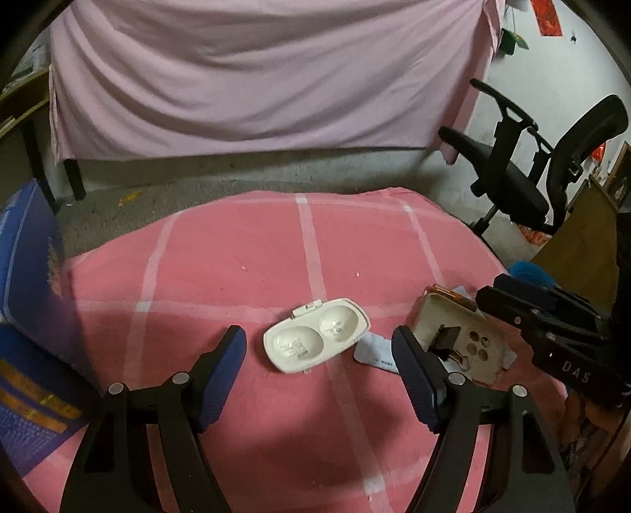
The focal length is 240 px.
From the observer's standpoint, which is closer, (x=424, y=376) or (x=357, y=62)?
(x=424, y=376)

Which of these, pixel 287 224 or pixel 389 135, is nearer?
pixel 287 224

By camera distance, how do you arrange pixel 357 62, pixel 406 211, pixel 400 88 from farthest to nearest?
pixel 400 88, pixel 357 62, pixel 406 211

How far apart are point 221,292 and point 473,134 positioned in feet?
4.352

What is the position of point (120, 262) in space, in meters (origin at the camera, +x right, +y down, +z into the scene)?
(-0.129, -0.002, 0.121)

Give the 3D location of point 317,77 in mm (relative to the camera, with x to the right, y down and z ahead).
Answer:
(4, -638, 635)

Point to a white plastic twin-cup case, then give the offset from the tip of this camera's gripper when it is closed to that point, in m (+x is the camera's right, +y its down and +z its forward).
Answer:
[318, 336], offset (0.001, -0.001, -0.015)

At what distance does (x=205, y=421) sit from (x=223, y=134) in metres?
0.876

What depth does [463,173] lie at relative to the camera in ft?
3.577

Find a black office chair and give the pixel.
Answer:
(525, 170)

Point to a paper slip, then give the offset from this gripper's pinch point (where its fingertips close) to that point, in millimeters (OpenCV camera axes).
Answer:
(375, 353), offset (33, 13, -6)

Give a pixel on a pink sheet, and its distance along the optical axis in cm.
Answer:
[256, 79], 59.4 cm

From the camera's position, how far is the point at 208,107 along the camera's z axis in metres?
0.612

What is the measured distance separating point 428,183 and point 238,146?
947mm

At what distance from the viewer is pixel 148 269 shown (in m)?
0.121

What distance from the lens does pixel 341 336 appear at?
0.120 m

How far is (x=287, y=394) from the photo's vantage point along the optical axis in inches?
3.93

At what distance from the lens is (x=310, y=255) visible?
16.0 cm

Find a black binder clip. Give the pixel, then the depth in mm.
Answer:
[444, 337], 133 mm

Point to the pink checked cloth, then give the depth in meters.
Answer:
[237, 257], 0.145 meters

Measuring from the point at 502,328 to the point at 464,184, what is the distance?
4.385ft

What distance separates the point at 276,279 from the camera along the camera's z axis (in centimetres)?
14.3

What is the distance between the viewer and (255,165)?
920 mm
